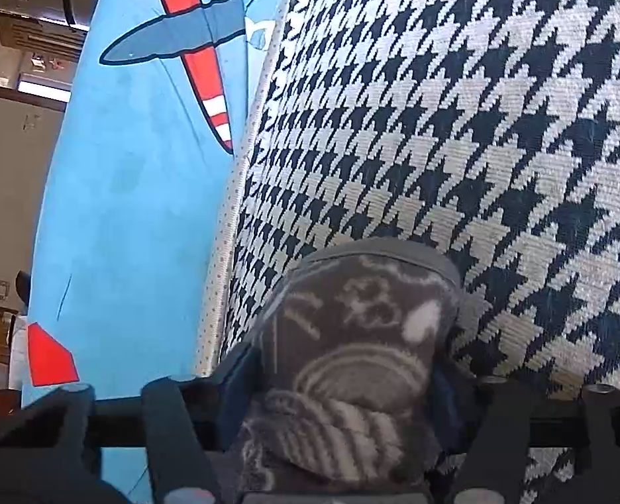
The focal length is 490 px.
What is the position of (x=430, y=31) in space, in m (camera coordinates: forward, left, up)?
(0.195, -0.051, 0.096)

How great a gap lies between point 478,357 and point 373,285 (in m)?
0.06

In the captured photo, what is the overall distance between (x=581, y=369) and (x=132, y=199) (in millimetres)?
359

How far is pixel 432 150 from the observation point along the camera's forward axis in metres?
0.18

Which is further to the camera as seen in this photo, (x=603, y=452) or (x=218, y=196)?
(x=218, y=196)

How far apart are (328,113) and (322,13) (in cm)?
9.4

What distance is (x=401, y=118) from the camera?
0.679 ft

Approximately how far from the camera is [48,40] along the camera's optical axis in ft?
12.47

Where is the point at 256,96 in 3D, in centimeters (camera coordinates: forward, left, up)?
(38.1, 4.4, 12.4)

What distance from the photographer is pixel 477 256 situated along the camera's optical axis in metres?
0.16

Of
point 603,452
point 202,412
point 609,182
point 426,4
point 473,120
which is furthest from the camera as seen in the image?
point 426,4

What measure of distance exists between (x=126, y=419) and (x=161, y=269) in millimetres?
327

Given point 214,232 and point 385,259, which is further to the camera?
point 214,232

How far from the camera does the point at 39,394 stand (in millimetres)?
401

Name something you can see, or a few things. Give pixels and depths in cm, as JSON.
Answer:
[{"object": "houndstooth cover", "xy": [593, 110], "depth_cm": 12.1}, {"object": "blue sheet", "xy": [144, 110], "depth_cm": 38.2}, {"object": "grey garment", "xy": [362, 310], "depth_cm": 11.6}]

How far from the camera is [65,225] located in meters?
0.39

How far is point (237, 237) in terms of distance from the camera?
0.38 metres

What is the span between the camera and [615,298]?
109mm
